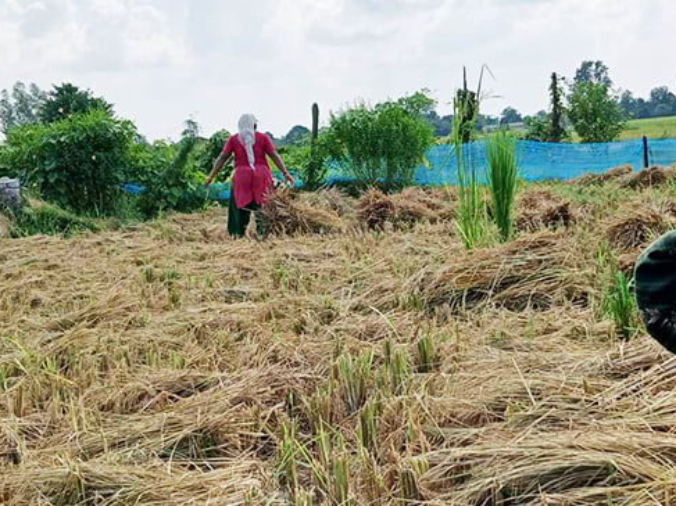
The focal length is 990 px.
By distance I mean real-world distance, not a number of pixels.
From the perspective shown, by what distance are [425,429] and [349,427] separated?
304 mm

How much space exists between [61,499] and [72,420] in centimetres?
65

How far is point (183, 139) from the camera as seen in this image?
2018 cm

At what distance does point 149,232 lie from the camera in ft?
37.7

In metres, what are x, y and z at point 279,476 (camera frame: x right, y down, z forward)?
(-0.18, 0.71, 3.16)

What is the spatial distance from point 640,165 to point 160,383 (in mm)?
14817

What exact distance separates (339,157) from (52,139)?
468 centimetres

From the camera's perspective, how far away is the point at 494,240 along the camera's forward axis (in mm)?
6680

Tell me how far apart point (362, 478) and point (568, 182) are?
12.6m

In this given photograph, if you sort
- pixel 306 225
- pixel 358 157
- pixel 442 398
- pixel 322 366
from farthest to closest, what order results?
pixel 358 157
pixel 306 225
pixel 322 366
pixel 442 398

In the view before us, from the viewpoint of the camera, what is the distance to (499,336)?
4.54 metres

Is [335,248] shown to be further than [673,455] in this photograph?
Yes

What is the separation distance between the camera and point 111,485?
10.3 ft

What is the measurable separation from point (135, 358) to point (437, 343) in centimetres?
143

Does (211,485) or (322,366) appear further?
(322,366)

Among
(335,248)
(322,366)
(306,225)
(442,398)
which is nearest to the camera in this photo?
(442,398)

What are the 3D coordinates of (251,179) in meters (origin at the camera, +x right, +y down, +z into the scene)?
(-0.88, -0.76, 10.46)

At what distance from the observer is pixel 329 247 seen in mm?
8575

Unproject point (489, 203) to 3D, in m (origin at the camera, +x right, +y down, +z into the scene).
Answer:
(1.18, -0.39, 7.67)

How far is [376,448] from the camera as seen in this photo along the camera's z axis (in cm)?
330

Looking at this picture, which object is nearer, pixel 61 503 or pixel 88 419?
pixel 61 503

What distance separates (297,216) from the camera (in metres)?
10.6

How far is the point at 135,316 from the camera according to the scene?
18.7 feet
